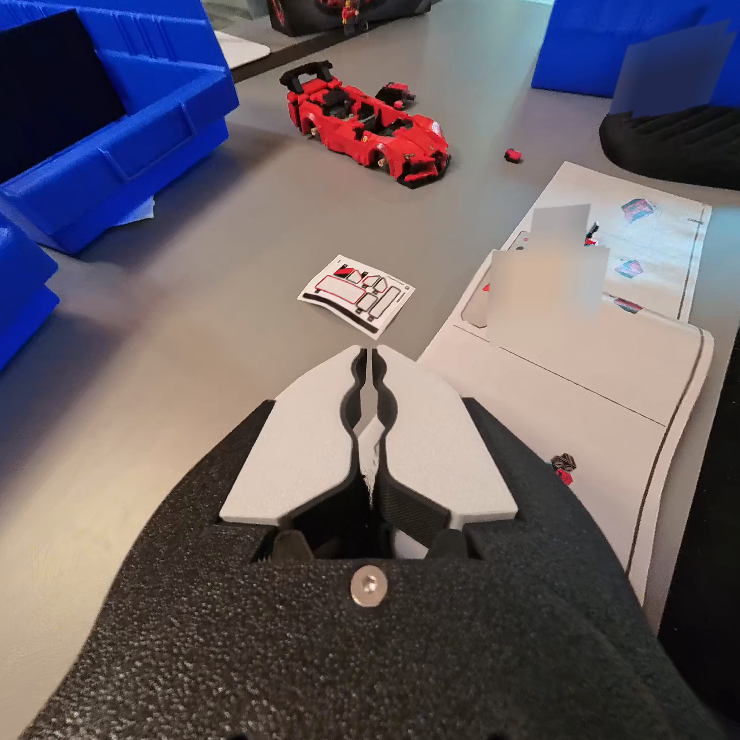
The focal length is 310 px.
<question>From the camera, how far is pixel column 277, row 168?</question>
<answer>29.6 centimeters</answer>
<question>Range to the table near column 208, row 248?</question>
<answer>23.9 centimeters</answer>
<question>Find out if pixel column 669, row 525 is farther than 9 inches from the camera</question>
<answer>no</answer>
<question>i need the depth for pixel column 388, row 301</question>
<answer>21.1 centimeters</answer>
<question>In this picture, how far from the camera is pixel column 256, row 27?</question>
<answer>51.2 centimeters</answer>
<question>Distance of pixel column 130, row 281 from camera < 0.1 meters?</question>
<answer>no</answer>
